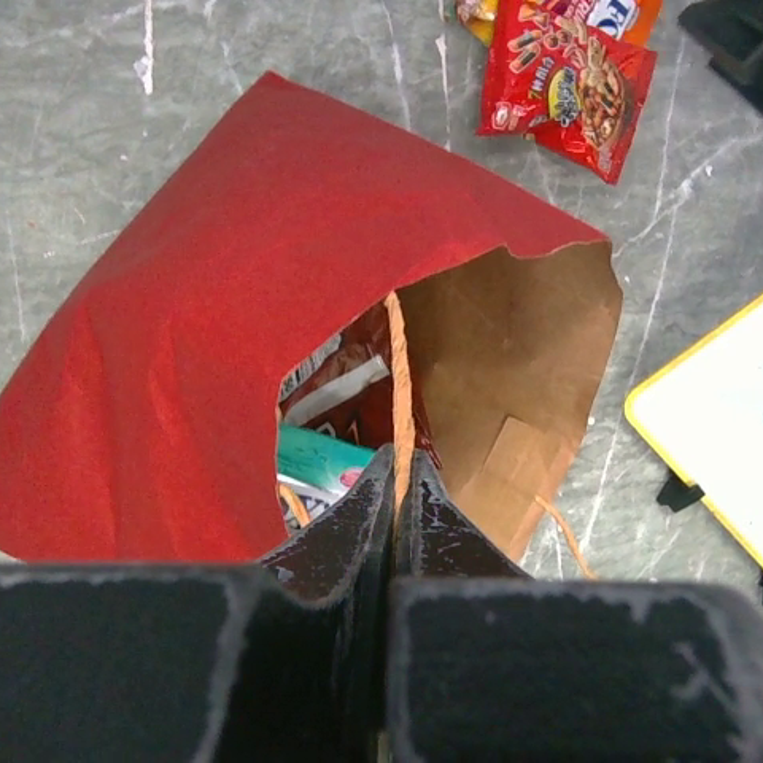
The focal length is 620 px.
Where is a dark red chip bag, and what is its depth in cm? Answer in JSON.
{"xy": [563, 83], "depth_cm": 48.0}
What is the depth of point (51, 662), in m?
0.031
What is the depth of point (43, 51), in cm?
42.1
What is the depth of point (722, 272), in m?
0.584
